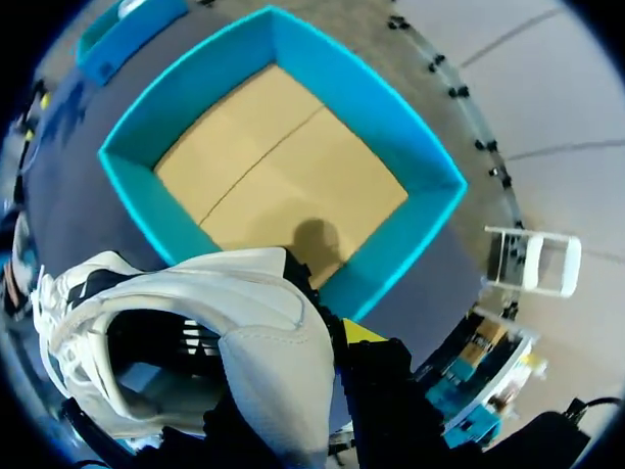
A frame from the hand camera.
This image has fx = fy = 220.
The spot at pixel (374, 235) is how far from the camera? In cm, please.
approx. 33.2 centimeters
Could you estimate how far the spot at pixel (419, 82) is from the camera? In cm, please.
approx. 113.3 centimeters
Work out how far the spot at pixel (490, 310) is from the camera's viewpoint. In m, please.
approx. 1.364 meters
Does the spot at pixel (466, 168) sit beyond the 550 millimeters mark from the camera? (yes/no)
yes
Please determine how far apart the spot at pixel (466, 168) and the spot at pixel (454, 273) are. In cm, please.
approx. 130.6 centimeters
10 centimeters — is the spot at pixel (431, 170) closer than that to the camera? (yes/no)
no
